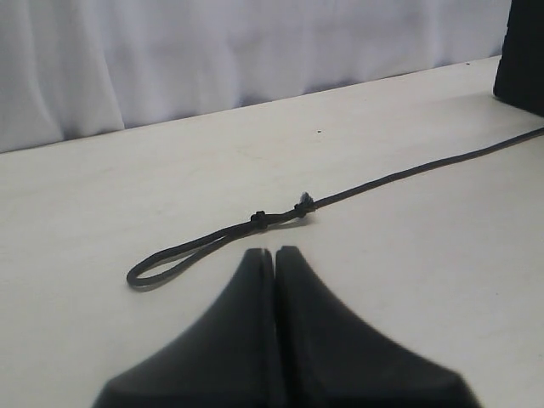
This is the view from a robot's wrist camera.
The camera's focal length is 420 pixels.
how far away is the case near [524, 59] from the camera in this shot
Roughly 0.623 m
How much distance lies between the case near [524, 59] and the surface at [84, 392], point to point?
Roughly 0.686 m
How far is it from the surface at [365, 259] over to the surface at [33, 86]?
Roughly 0.500 m
Which is farther away in this picture, the surface at [365, 259] or the surface at [273, 27]?
The surface at [273, 27]
